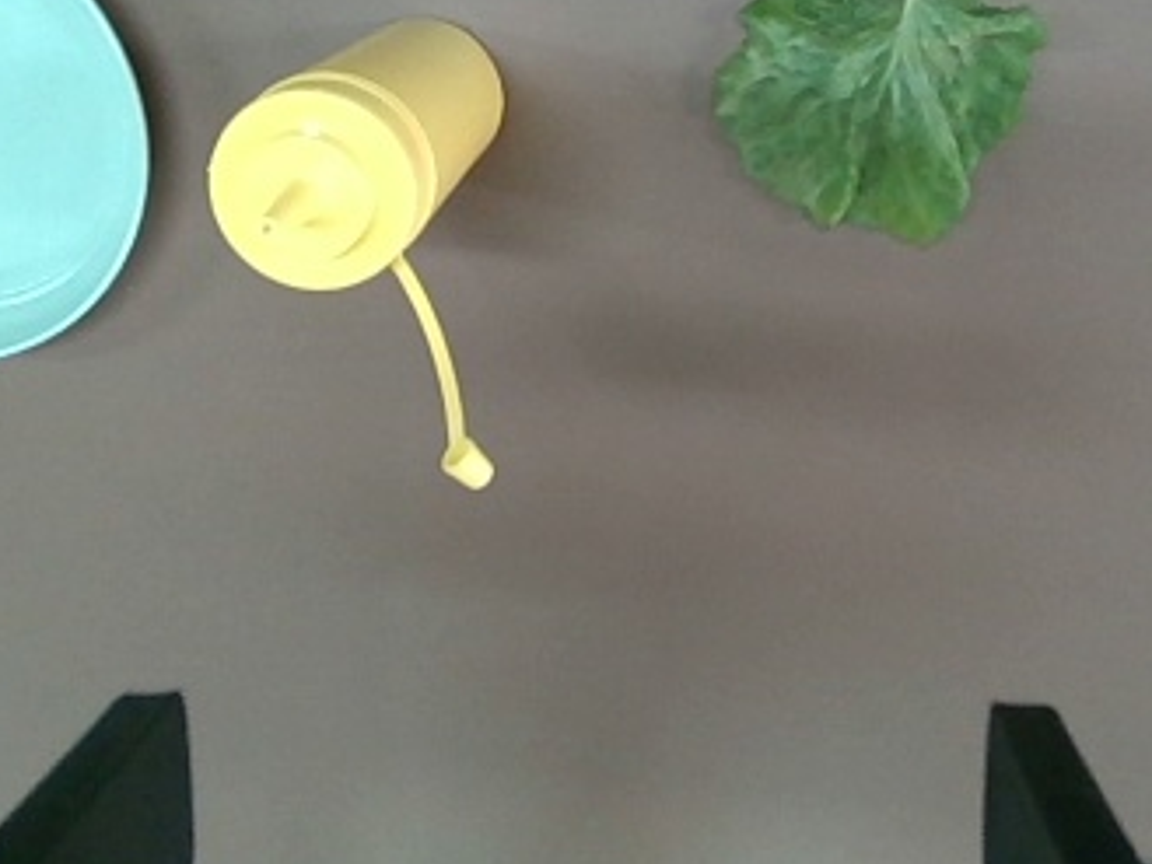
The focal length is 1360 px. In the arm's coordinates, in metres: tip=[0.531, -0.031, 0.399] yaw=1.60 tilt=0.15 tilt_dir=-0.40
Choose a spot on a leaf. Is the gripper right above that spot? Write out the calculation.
Leaf: pixel (873, 85)
Where the gripper would land: (716, 140)
Gap right in the image: about 0.062 m
Gap up in the image: about 0.024 m
Image right, in the arm's axes = (cos(yaw), sin(yaw)) = (cos(1.60), sin(1.60)) = (-0.029, 1.000)
Image up, in the arm's axes = (-sin(yaw), cos(yaw)) = (-1.000, -0.029)
Move = gap right * image right + gap up * image up = 0.062 * (-0.029, 1.000) + 0.024 * (-1.000, -0.029) = (-0.026, 0.061) m
New position = tip + move = (0.531, -0.031) + (-0.026, 0.061) = (0.505, 0.030) m
Length of the move = sqrt((-0.026)^2 + 0.061^2) = 0.066 m
Lined up (within 0.02 m)? 0.066 >= 0.02, so no
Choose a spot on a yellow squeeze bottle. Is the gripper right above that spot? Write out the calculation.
Yellow squeeze bottle: pixel (337, 166)
Where the gripper would land: (716, 140)
Gap right in the image: about -0.102 m
Gap up in the image: about 0.023 m
Image right, in the arm's axes = (cos(yaw), sin(yaw)) = (cos(1.60), sin(1.60)) = (-0.029, 1.000)
Image up, in the arm's axes = (-sin(yaw), cos(yaw)) = (-1.000, -0.029)
Move = gap right * image right + gap up * image up = -0.102 * (-0.029, 1.000) + 0.023 * (-1.000, -0.029) = (-0.020, -0.103) m
New position = tip + move = (0.531, -0.031) + (-0.020, -0.103) = (0.511, -0.134) m
Length of the move = sqrt((-0.020)^2 + (-0.103)^2) = 0.105 m
Lined up (within 0.02 m)? 0.105 >= 0.02, so no
